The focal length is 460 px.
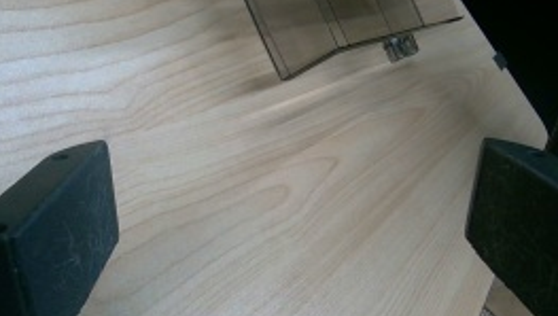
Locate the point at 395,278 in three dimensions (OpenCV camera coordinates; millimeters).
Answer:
(60, 62, 237)

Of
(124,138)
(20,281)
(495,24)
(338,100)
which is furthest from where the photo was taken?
(495,24)

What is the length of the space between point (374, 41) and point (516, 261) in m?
0.153

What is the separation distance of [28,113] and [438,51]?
15.94 inches

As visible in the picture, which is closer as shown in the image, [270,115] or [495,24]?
[270,115]

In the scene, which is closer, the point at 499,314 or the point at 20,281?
the point at 20,281

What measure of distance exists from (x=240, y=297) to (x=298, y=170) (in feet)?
0.253

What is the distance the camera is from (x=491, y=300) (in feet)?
1.023

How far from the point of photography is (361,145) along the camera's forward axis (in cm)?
27.7

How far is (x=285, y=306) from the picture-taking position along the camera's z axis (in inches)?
7.06

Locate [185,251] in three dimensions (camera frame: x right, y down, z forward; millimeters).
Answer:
(-33, 33, 161)

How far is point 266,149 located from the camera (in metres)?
0.216

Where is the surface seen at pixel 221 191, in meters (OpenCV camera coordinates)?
(-0.023, 0.014, 0.186)

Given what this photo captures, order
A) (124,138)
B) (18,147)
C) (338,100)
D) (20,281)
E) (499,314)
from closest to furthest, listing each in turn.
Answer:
(20,281) → (18,147) → (124,138) → (338,100) → (499,314)

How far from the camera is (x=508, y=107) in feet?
1.777

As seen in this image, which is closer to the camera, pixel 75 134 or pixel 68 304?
pixel 68 304

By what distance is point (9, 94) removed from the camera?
144mm

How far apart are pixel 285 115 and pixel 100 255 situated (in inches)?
6.10

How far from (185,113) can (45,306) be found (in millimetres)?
127

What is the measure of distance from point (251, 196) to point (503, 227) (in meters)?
0.115

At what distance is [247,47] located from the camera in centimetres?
24.4

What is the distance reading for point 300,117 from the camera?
0.812ft

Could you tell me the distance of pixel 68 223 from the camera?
0.267 feet
